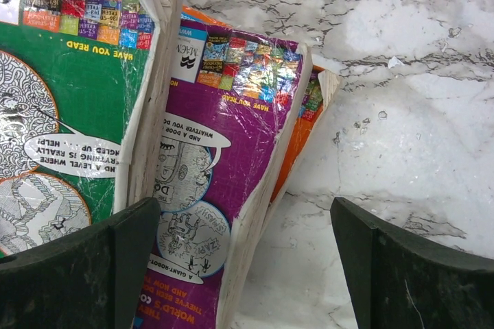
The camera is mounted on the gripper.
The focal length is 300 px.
How far forward, along the gripper's axis, is the purple book at (230, 101) from the tips of the jaws? Tell me briefly.
4.4 cm from the fingertips.
Sideways, where's the purple book at (230, 101) compared to the fingertips? Answer in a sentence.
It comes to 0.6 cm to the left.
